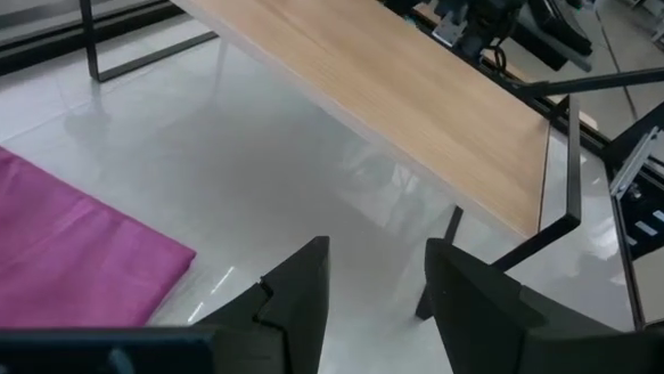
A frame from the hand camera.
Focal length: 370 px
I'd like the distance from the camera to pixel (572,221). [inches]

9.0 in

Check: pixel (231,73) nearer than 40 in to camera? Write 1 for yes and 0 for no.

1

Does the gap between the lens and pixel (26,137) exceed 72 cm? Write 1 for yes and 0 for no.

0

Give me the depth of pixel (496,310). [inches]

2.5 in

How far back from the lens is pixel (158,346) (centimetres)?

3.6 cm

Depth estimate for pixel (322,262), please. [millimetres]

88 mm

